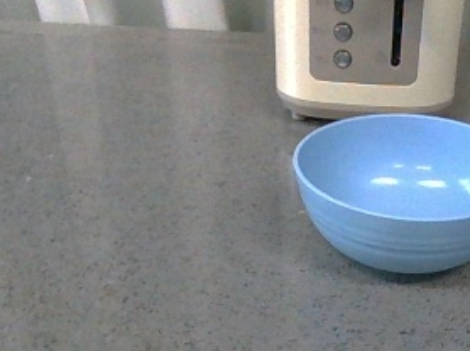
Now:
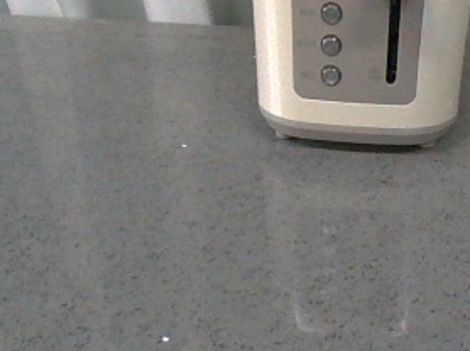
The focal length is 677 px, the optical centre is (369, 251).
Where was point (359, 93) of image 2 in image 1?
[367, 75]
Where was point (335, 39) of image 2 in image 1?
[347, 26]
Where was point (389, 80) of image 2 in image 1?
[394, 63]
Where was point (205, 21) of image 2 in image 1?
[222, 27]
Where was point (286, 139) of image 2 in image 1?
[301, 119]
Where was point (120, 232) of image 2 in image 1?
[158, 189]
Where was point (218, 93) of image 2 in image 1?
[237, 85]
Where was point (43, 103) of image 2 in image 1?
[78, 92]
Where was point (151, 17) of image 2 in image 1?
[172, 25]
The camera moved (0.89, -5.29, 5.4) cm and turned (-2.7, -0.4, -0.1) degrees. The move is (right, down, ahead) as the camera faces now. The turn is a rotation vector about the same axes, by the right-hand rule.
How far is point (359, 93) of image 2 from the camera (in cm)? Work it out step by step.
Same point in image 1: (367, 75)
Lens distortion: small
Corrected for the turn = (367, 75) rotated by (2.7, 0.4, 0.1) degrees = (372, 40)
Parallax in y = 40 - 93 = -53 px
Pixels from centre = 40 - 251 = -211 px
Depth = (focal length · move down - pixels from centre · move ahead) / parallax = (677 · (-5.29) - (-211) · 5.4) / (-53) = (-3581.33 - (-1139.4)) / (-53) = -2441.93 / (-53) = 46.1 cm
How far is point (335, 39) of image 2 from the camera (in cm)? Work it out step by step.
Same point in image 1: (347, 26)
Lens distortion: small
Corrected for the turn = (347, 26) rotated by (2.7, 0.4, 0.1) degrees = (352, -10)
Parallax in y = -10 - 39 = -49 px
Pixels from centre = -10 - 251 = -261 px
Depth = (focal length · move down - pixels from centre · move ahead) / parallax = (677 · (-5.29) - (-261) · 5.4) / (-49) = (-3581.33 - (-1409.4)) / (-49) = -2171.93 / (-49) = 44.3 cm
